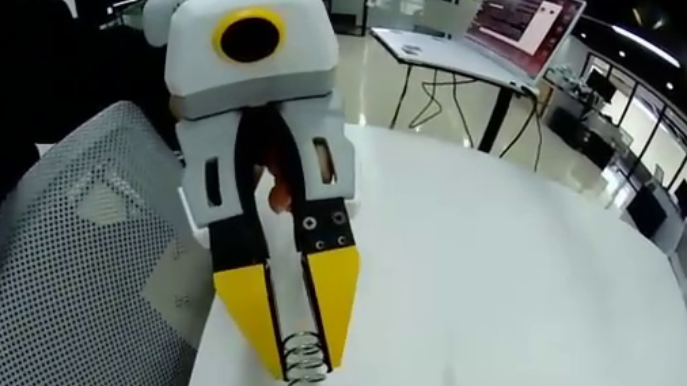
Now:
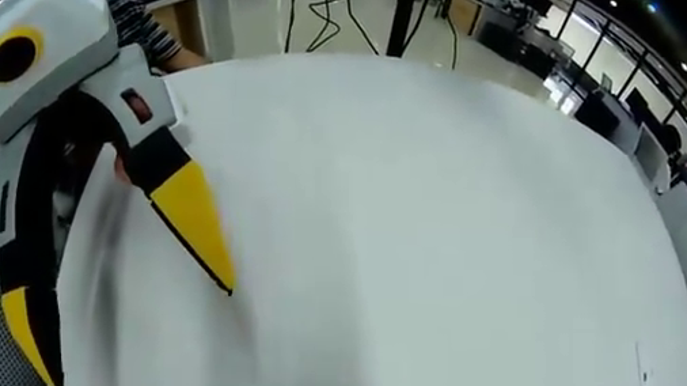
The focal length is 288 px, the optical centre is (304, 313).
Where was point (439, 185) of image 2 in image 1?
[527, 274]
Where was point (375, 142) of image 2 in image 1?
[490, 233]
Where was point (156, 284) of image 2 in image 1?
hidden
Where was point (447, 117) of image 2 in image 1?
[534, 220]
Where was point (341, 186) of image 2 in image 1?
[471, 263]
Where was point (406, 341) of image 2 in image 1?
[504, 374]
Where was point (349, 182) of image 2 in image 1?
[475, 261]
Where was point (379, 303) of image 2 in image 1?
[491, 346]
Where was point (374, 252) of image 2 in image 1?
[489, 312]
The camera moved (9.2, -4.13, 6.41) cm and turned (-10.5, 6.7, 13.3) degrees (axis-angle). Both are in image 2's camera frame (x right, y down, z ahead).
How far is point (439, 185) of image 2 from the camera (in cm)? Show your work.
Same point in image 1: (527, 274)
Lens distortion: too large to triangulate
Depth by eye ≈ 19.6 cm
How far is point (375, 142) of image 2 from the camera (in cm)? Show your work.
Same point in image 1: (490, 233)
Lens distortion: too large to triangulate
Depth by eye ≈ 21.0 cm
